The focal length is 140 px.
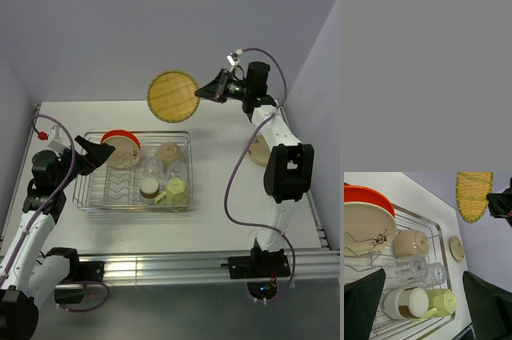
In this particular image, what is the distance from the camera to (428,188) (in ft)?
2.258

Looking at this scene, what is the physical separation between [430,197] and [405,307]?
1.928ft

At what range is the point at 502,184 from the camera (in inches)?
29.65

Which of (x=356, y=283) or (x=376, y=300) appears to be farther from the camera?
(x=376, y=300)

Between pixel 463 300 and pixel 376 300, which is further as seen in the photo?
pixel 463 300

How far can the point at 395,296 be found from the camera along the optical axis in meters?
0.319

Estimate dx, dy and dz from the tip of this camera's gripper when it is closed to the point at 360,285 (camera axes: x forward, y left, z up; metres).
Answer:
(-0.052, 0.044, -0.003)

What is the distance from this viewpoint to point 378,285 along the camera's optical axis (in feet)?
0.434

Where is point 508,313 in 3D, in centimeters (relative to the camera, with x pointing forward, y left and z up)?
(6.3, -3.8, -2.7)

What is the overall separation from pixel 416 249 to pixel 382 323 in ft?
0.687

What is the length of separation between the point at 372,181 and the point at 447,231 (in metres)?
0.446

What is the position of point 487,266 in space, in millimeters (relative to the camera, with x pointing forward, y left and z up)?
(824, -362, -65)

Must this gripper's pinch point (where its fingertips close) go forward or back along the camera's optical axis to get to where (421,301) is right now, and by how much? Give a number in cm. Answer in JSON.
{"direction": "forward", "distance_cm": 16.0}

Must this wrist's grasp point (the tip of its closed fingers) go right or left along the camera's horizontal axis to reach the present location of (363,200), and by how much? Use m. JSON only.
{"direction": "left", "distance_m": 0.105}

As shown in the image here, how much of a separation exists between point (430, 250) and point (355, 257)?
0.314 m

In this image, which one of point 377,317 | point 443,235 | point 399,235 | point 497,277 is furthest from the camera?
point 497,277

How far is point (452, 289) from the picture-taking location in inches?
25.59

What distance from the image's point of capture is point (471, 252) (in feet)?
2.921

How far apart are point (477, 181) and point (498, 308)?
0.361m

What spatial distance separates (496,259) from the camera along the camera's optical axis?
797 millimetres

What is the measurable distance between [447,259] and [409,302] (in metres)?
0.424

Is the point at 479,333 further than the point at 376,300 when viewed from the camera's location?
No

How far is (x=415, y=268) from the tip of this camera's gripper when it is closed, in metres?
0.180

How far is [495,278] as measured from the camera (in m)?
0.794

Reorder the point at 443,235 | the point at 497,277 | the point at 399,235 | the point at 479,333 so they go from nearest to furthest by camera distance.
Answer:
the point at 479,333
the point at 399,235
the point at 443,235
the point at 497,277

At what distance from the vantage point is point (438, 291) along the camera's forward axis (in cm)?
36.6

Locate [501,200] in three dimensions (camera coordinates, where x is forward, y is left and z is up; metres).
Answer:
(0.412, -0.222, 0.170)
